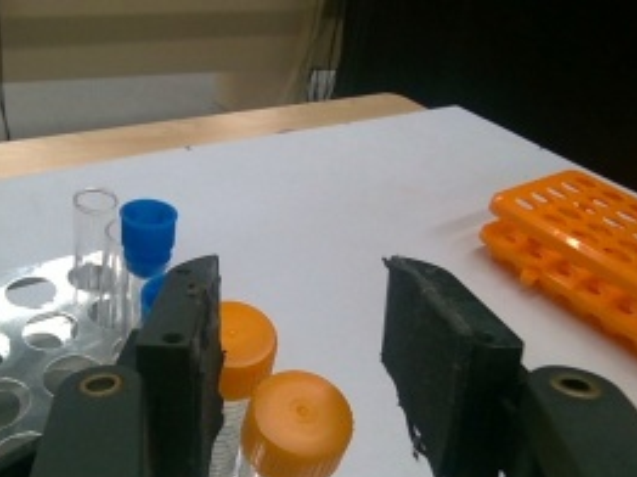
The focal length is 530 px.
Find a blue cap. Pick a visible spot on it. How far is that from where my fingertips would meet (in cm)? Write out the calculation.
Where the fingertips would meet: pixel (297, 301), depth ~ 11.2 cm
Blue cap: pixel (149, 215), depth ~ 15.1 cm
Forward = object depth - fingertip depth = 15.1 - 11.2 = 3.9 cm
Right of the fingertips ~ -3.9 cm
Down from the fingertips ~ -2.4 cm
Total distance = sqrt(forward**2 + right**2 + down**2) = sqrt(3.9**2 + (-3.9)**2 + (-2.4)**2) = 6.0 cm
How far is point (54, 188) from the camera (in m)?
0.40
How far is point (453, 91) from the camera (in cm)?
139.2
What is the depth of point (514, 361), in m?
0.07
